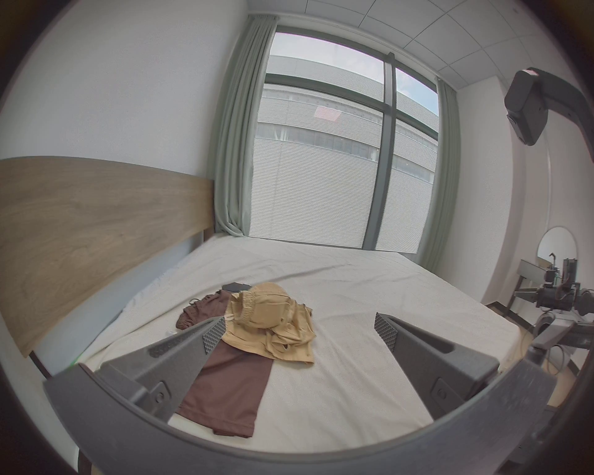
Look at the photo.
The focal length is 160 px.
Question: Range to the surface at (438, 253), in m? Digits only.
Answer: 1.631

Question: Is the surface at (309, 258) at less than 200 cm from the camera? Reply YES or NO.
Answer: YES

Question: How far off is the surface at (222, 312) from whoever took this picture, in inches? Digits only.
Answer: 17.0

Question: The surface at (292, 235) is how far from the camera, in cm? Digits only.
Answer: 158.0

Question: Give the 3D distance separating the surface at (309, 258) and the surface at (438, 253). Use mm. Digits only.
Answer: 1796

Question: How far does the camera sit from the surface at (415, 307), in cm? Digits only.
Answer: 64.5

